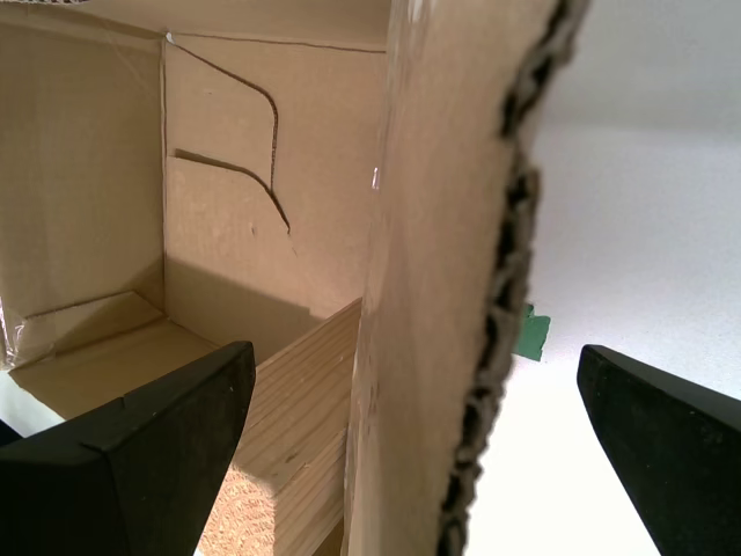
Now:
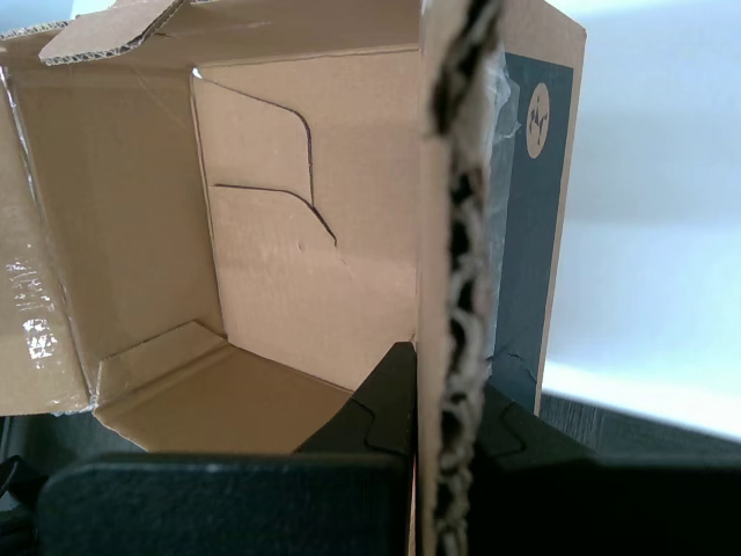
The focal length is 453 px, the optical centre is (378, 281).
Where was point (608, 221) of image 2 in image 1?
[588, 173]
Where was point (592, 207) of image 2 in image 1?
[571, 155]
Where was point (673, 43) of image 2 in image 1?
out of view
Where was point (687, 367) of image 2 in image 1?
[660, 348]
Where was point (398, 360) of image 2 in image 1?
on the gripper
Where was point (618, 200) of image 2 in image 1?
[603, 148]
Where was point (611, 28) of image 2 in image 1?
out of view
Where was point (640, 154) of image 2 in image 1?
[636, 90]
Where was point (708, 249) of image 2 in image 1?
[702, 214]
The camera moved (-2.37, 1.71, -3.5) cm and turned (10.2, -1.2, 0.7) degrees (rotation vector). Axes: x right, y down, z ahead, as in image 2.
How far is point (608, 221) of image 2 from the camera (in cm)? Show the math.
Same point in image 1: (588, 173)
Lens distortion: small
With the camera's turn undone = (588, 173) rotated by (-10.2, 1.2, -0.7) degrees = (593, 252)
Shift in y = 252 − 221 = 31 px
Pixels from centre = 252 − 281 = -29 px
Depth = (focal length × move down − pixels from centre × move ahead) ÷ shift = (453 × 1.71 − (-29) × (-3.5)) ÷ 31 = (774.63 − 101.5) ÷ 31 = 673.13 ÷ 31 = 21.7 cm
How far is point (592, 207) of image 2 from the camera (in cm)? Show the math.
Same point in image 1: (571, 155)
Lens distortion: small
With the camera's turn undone = (571, 155) rotated by (-10.2, 1.2, -0.7) degrees = (575, 236)
Shift in y = 236 − 207 = 29 px
Pixels from centre = 236 − 281 = -45 px
Depth = (focal length × move down − pixels from centre × move ahead) ÷ shift = (453 × 1.71 − (-45) × (-3.5)) ÷ 29 = (774.63 − 157.5) ÷ 29 = 617.13 ÷ 29 = 21.3 cm
